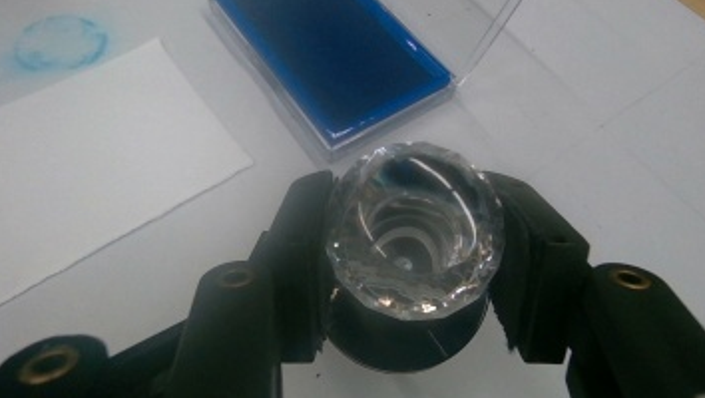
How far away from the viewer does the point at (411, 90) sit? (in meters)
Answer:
0.237m
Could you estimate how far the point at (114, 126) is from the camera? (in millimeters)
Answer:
231mm
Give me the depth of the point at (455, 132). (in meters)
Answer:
0.244m
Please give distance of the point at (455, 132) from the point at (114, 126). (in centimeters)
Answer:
18.3cm
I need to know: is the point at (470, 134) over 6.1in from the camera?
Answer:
yes
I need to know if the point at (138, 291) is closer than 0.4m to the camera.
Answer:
yes
